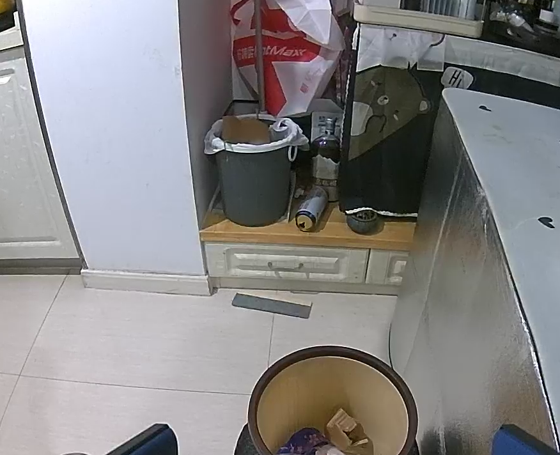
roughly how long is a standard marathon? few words About 42.2 km
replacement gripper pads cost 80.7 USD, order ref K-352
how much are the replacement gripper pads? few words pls 80.7 USD
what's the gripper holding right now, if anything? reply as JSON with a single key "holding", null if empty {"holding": null}
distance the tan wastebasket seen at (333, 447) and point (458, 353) 27.4cm
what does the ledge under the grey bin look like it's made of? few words Light brown wood
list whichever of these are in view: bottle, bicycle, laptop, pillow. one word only Bottle
